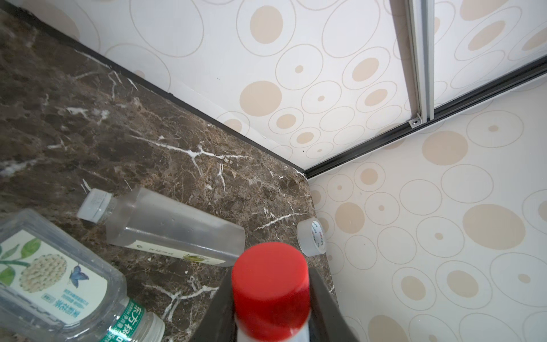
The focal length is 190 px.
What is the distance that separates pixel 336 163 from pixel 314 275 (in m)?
0.72

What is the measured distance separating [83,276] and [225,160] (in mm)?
296

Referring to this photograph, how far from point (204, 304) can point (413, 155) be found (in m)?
0.70

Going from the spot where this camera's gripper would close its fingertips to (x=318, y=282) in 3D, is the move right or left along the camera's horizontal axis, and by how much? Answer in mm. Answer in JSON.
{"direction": "right", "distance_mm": 20}

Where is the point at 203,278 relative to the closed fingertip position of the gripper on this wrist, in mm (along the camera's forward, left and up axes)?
(201, 104, -104)

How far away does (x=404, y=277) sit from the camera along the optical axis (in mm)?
569

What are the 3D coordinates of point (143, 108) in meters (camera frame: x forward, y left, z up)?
(0.320, 0.214, 0.098)

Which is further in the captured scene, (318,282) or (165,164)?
(165,164)

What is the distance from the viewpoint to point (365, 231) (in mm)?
659

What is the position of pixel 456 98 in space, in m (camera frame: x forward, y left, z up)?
(0.565, -0.550, 0.201)

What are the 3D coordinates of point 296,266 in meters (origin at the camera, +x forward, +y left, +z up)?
(0.074, -0.010, -0.035)

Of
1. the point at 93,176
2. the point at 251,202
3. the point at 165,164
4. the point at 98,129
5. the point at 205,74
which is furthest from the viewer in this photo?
the point at 251,202

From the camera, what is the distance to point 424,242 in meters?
0.56

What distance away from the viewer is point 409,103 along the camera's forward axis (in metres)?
0.56

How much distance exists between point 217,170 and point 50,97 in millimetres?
244

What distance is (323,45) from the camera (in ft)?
1.24

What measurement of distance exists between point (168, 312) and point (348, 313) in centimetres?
61.7

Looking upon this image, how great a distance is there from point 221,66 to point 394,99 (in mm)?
473

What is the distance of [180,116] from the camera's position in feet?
1.23

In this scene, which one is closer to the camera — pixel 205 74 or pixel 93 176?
pixel 93 176

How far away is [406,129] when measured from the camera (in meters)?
0.63

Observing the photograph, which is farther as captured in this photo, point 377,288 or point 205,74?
point 377,288

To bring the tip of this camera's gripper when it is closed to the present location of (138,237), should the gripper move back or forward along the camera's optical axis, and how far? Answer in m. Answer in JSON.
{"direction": "forward", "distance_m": 0.111}

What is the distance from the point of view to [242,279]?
7.1 cm

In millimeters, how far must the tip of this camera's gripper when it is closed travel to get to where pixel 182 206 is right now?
195

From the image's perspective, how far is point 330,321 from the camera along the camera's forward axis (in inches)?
2.43

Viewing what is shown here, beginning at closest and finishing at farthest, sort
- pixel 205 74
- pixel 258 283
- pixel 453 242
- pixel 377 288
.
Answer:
pixel 258 283 < pixel 205 74 < pixel 453 242 < pixel 377 288
